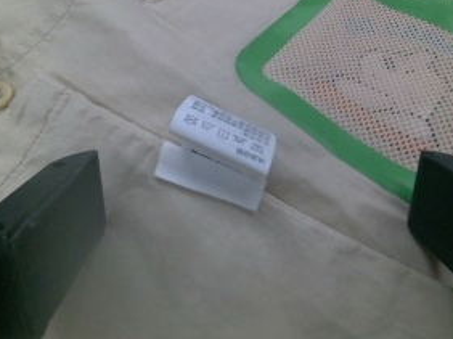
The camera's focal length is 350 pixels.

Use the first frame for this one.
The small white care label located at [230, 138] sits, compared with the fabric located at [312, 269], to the left in the photo.
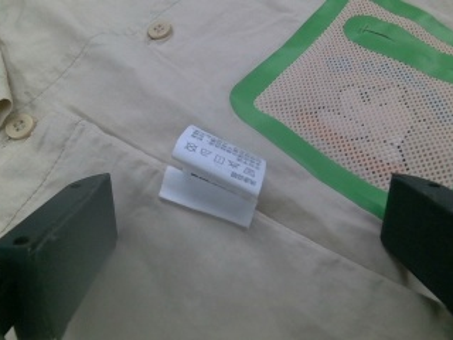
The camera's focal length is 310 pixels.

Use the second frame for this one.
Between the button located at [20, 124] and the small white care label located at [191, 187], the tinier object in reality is the button.
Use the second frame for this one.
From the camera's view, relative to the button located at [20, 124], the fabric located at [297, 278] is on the right.
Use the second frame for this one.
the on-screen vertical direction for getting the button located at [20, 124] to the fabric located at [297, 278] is down
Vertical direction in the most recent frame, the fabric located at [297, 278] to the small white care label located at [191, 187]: up.
